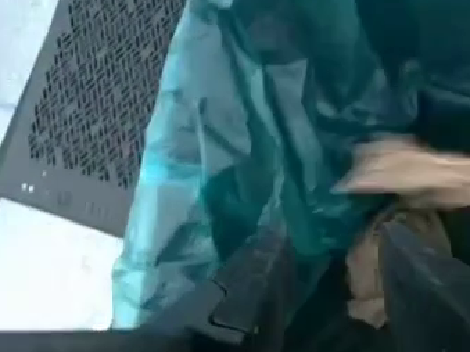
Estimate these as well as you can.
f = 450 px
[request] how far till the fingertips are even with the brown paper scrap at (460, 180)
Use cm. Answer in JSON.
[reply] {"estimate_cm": 6.6}
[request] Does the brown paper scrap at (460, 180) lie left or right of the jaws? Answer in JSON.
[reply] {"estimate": "right"}
